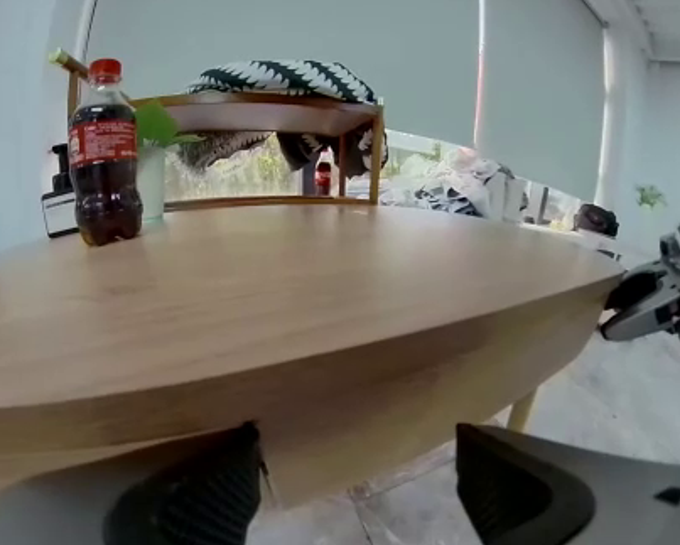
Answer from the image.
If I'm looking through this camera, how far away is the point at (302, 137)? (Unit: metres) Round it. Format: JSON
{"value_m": 0.78}
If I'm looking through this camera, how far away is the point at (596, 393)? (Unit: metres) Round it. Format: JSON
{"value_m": 0.53}
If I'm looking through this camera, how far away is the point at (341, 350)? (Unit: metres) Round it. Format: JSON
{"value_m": 0.06}
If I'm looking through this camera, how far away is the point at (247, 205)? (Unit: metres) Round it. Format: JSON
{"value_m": 0.50}
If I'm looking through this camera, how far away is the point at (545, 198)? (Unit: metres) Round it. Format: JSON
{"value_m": 1.54}
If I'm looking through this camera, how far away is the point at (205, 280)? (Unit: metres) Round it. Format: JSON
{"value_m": 0.10}
